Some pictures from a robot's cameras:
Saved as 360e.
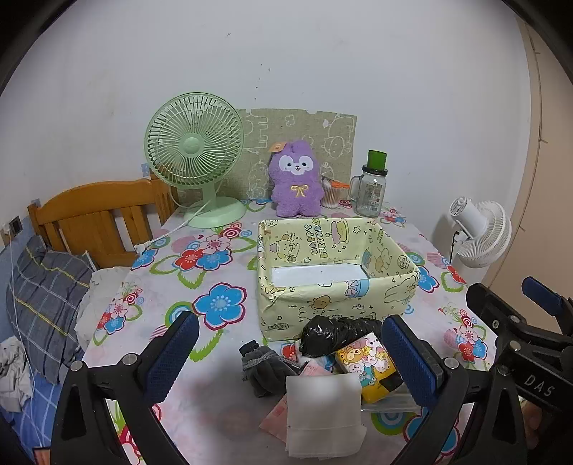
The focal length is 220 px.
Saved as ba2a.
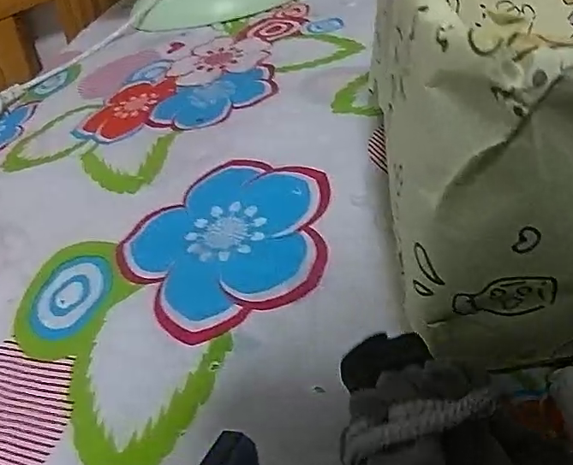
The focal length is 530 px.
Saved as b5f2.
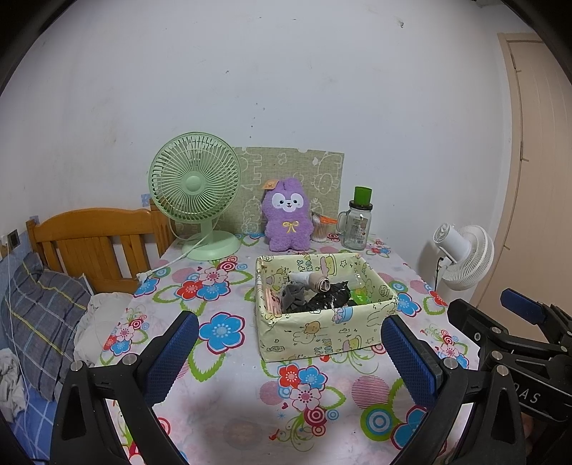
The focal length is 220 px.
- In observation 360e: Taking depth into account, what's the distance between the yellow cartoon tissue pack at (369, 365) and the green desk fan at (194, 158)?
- The yellow cartoon tissue pack at (369, 365) and the green desk fan at (194, 158) sit about 45.1 cm from each other.
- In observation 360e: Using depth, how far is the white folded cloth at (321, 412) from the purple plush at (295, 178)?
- Between the white folded cloth at (321, 412) and the purple plush at (295, 178), the distance is 50.5 cm.
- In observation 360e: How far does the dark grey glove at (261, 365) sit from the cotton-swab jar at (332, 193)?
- The estimated distance from the dark grey glove at (261, 365) to the cotton-swab jar at (332, 193) is 51.6 cm.
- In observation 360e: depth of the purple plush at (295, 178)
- The camera sees the purple plush at (295, 178) at a depth of 54.3 cm.
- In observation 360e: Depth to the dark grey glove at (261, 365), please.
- The dark grey glove at (261, 365) lies at roughly 20.7 cm from the camera.
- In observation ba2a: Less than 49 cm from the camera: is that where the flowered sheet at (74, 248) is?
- yes
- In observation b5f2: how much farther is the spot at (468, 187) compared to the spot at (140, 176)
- Relative to the spot at (140, 176), the spot at (468, 187) is further back by 17.6 cm.
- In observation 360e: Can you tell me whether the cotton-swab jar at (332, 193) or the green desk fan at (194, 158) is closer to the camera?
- Measured from the camera, the closer of the cotton-swab jar at (332, 193) and the green desk fan at (194, 158) is the green desk fan.
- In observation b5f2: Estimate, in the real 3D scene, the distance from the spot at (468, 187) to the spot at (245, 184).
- Measured point to point, the spot at (468, 187) and the spot at (245, 184) are 100.7 cm apart.
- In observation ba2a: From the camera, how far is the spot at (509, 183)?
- The spot at (509, 183) is at a depth of 8.2 cm.
